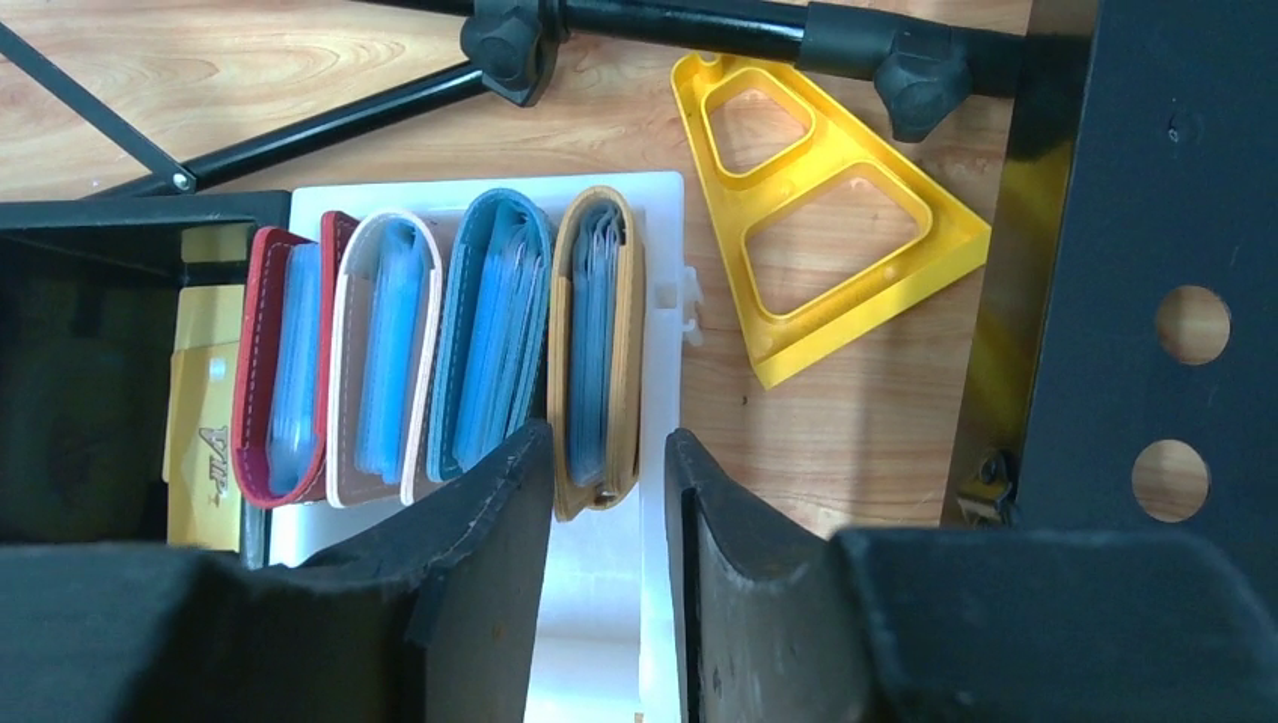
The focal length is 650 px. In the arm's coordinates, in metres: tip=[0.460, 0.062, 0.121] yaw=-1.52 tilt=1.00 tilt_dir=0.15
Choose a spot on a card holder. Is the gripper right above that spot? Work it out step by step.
Card holder: at (600, 271)
Spot straight below the gripper: (606, 436)
Error right in the picture ≈ -0.001 m
Error up in the picture ≈ 0.039 m
Picture right, in the arm's axes = (cos(yaw), sin(yaw)) = (cos(-1.52), sin(-1.52)) = (0.051, -0.999)
Picture up, in the arm's axes = (-sin(yaw), cos(yaw)) = (0.999, 0.051)
Move = error right × picture right + error up × picture up = -0.001 × (0.051, -0.999) + 0.039 × (0.999, 0.051) = (0.039, 0.003) m
Target = tip + move = (0.460, 0.062) + (0.039, 0.003) = (0.499, 0.065) m
Distance to move = √(0.039² + 0.003²) = 0.039 m
Lined up (within 0.02 m)? 0.039 ≥ 0.02, so no
